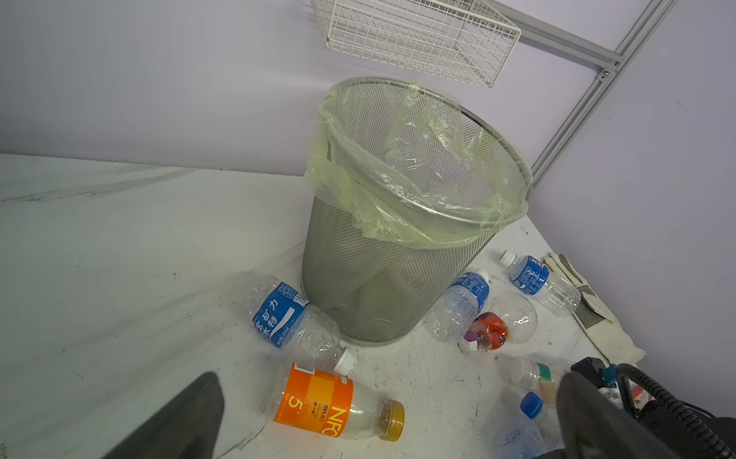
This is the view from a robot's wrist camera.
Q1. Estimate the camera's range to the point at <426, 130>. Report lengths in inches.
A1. 19.3in

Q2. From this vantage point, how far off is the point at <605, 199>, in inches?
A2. 29.6in

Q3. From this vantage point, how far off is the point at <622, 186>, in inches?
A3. 28.2in

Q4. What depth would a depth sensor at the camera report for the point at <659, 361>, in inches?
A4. 26.2in

